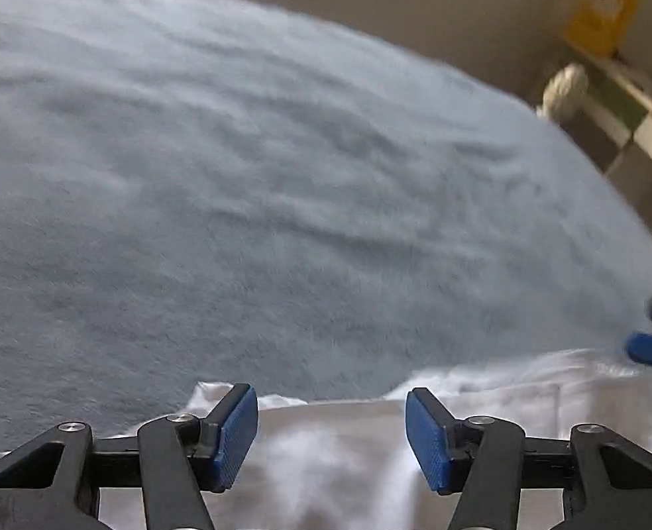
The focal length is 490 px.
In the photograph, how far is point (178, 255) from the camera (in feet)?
0.863

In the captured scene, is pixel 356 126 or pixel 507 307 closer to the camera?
pixel 507 307

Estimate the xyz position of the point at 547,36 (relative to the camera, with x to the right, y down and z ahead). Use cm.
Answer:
(75.4, -79.1, 145.0)

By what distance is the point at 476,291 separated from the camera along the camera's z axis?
35.9 centimetres

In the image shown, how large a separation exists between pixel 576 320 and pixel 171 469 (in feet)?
1.306

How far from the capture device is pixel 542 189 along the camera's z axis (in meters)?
0.581

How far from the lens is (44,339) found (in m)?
0.193

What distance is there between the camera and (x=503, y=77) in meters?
1.540

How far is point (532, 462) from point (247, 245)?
0.229 m

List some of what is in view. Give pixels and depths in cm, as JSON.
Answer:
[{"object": "grey-blue fleecy blanket", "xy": [197, 163], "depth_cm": 33.0}]

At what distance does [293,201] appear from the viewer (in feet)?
1.126

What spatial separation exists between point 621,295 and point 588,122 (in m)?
1.095

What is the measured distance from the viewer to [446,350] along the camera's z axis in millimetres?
298

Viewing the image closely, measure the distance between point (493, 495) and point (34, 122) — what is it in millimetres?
345

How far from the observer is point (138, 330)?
0.219m

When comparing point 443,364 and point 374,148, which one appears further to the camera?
point 374,148

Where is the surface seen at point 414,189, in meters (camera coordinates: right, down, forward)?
(0.078, -0.067, 0.430)

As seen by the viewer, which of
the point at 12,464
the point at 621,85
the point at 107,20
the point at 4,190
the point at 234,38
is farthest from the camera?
the point at 621,85
